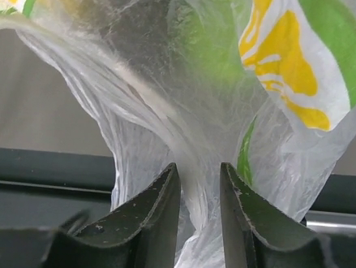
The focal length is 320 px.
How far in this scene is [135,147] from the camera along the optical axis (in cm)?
25.7

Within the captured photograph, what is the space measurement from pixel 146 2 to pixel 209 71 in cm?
5.9

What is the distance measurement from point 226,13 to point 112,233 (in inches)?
6.53

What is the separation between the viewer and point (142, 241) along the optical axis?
6.8 centimetres

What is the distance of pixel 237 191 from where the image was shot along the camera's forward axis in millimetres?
105

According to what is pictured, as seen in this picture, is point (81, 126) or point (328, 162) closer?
point (328, 162)

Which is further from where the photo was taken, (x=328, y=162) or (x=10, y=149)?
(x=10, y=149)

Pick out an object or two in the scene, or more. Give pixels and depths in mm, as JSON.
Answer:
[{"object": "plastic bag", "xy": [192, 35], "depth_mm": 205}]

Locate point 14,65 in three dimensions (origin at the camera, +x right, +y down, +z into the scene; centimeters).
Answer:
(-13.7, -5.8, 27.7)

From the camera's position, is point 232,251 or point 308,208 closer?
point 232,251

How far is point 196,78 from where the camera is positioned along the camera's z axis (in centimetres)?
20.8

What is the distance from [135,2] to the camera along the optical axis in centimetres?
20.0

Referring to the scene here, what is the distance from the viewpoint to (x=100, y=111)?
0.255 meters

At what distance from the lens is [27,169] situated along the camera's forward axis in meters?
0.301

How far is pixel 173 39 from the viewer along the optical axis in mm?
208

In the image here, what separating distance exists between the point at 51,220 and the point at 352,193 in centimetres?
26.1

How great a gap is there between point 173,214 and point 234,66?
4.61 inches

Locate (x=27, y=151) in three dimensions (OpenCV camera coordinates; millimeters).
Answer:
(-133, 15, 297)
